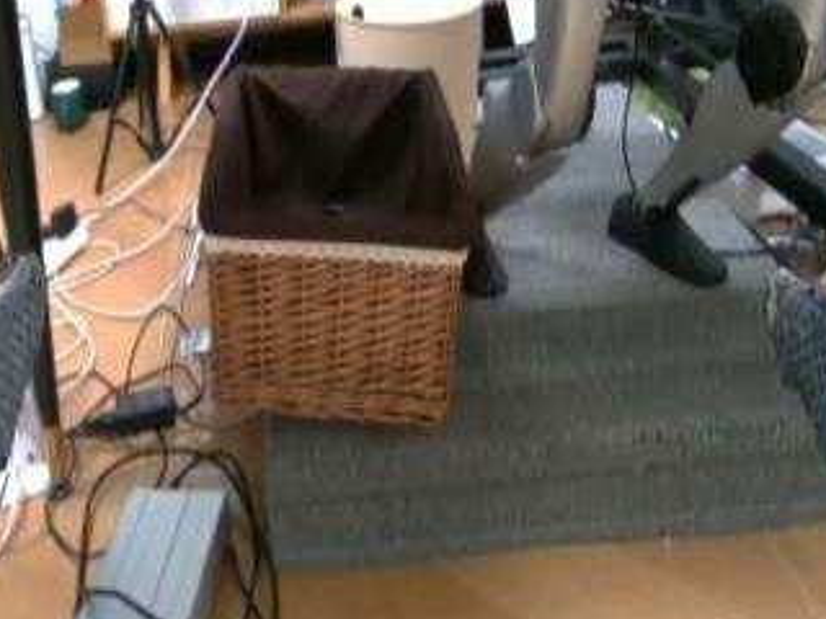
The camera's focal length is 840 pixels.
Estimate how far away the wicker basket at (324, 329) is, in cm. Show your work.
True span ≈ 28.7 cm
Edge pixels: (216, 321), (455, 340)
Span in pixels = √((455 - 216)² + (340 - 321)²) = 240 px
Depth = focal length · true span / span in pixels = 840 · 28.7 / 240 = 100.5 cm
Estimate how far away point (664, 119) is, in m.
1.794
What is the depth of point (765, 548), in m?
1.008
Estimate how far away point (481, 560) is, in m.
1.036
